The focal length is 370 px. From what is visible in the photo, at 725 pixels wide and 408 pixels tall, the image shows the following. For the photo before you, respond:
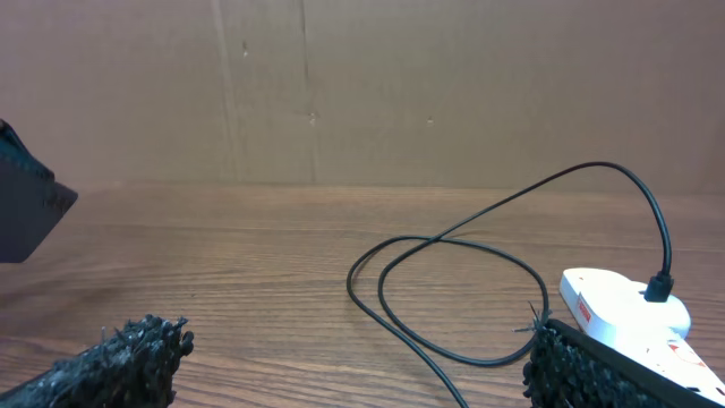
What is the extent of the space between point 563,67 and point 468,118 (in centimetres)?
14.8

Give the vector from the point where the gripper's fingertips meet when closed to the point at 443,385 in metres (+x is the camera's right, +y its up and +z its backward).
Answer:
(0.066, -0.109, -0.192)

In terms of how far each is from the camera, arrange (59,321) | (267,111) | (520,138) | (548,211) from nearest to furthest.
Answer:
(59,321)
(548,211)
(520,138)
(267,111)

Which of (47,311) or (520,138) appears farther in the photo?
(520,138)

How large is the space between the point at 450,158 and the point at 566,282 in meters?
0.29

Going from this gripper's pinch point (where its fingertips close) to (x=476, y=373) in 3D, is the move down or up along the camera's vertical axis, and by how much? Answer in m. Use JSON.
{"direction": "down", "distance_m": 0.104}

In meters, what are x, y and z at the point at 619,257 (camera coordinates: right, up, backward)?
(0.305, -0.065, -0.428)

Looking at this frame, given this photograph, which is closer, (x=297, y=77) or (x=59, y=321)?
(x=59, y=321)

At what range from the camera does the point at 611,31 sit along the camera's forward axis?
50.3 cm

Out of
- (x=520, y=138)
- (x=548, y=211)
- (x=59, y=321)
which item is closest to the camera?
(x=59, y=321)

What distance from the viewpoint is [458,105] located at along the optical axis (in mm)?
571

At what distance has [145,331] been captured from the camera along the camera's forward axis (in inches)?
3.19

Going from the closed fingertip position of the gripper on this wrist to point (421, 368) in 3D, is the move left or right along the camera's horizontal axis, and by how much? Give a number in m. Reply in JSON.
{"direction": "right", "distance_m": 0.052}

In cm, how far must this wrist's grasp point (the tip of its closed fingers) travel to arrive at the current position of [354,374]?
23.0

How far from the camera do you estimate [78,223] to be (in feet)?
1.81

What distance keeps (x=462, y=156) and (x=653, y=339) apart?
0.38 metres

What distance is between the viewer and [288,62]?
22.82 inches

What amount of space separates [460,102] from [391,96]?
10.7 centimetres

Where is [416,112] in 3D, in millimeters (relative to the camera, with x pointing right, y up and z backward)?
(91, 142, -584)

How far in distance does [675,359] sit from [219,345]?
1.199 ft

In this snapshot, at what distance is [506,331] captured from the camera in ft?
1.10

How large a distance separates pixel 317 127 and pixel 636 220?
49.0cm

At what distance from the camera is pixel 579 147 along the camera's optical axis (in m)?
0.57

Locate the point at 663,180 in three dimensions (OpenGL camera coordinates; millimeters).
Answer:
(478, 34, -572)

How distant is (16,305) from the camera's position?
0.39 metres

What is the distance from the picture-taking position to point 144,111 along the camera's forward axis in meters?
0.64
